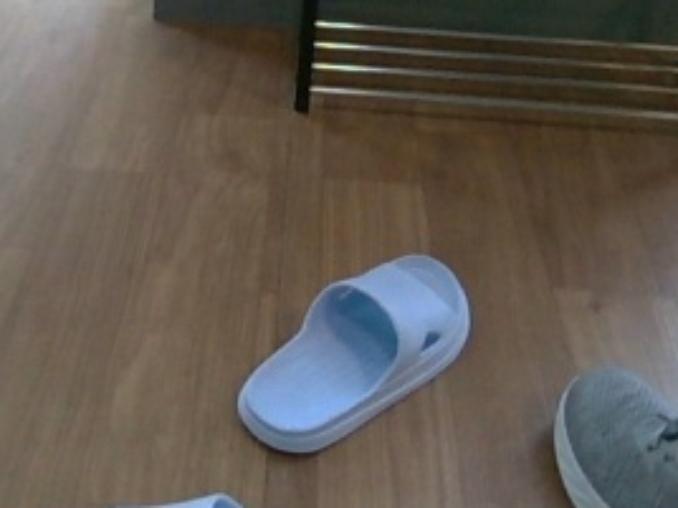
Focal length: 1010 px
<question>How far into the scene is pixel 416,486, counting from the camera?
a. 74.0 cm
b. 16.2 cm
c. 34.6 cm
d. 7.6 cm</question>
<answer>a</answer>
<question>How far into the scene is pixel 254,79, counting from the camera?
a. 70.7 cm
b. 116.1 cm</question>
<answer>b</answer>
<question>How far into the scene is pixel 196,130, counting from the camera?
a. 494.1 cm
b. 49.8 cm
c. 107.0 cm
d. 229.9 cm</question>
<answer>c</answer>
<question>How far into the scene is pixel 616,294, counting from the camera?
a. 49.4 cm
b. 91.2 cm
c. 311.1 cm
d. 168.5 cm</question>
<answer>b</answer>
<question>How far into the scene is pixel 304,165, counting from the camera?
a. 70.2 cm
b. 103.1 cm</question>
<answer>b</answer>
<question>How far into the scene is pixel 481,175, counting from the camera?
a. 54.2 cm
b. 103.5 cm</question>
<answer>b</answer>
